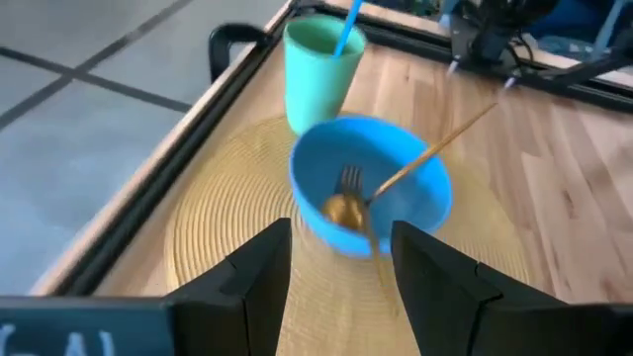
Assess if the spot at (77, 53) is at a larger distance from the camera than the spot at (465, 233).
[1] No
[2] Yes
2
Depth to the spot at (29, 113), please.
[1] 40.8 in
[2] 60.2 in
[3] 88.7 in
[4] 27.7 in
2
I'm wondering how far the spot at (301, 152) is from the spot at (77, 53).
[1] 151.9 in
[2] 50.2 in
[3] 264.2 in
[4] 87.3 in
4
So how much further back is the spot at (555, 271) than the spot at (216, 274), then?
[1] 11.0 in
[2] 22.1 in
1
